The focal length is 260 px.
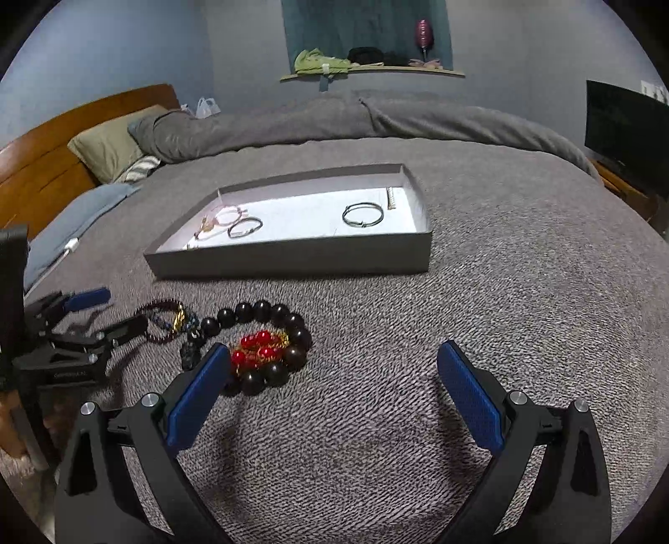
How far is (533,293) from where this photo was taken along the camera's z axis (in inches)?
6.06

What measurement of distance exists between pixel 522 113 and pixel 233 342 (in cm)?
271.0

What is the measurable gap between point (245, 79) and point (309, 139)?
1.91m

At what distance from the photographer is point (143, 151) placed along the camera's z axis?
88.5 cm

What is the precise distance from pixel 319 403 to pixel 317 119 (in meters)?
0.79

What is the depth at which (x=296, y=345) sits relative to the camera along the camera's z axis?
15.0 cm

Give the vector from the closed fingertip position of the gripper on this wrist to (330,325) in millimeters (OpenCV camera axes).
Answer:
(-1, -3, 39)

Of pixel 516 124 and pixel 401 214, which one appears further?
pixel 516 124

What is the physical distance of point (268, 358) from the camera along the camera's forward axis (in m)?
0.14

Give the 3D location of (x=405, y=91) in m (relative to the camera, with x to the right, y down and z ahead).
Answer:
(0.383, -0.939, 1.041)

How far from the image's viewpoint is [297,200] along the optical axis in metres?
0.35

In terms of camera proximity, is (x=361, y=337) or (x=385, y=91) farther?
(x=385, y=91)

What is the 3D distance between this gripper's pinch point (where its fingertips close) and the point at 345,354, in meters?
0.02

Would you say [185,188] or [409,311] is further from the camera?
[185,188]

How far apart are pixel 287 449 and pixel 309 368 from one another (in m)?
0.05

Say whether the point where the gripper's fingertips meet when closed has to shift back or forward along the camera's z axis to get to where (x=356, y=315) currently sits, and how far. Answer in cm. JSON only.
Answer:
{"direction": "forward", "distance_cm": 4.2}

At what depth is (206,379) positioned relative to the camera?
0.09m

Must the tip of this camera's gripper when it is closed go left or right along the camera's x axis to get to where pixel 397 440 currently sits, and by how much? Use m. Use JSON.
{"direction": "right", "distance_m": 0.031}

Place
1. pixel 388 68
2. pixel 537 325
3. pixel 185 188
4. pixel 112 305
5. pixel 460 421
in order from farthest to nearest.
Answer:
pixel 388 68, pixel 185 188, pixel 112 305, pixel 537 325, pixel 460 421

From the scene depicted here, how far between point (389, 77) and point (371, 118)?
1.64m

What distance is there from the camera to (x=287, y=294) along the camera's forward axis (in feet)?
0.65

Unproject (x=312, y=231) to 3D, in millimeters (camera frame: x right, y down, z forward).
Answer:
(-20, -46, 273)

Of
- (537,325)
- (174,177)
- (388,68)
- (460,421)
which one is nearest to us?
(460,421)

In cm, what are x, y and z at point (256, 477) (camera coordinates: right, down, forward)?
(-3.8, 10.1, 9.5)

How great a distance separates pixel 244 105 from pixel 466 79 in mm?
2045

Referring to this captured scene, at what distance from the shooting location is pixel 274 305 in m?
0.19

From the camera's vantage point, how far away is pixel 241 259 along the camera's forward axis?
0.21 m
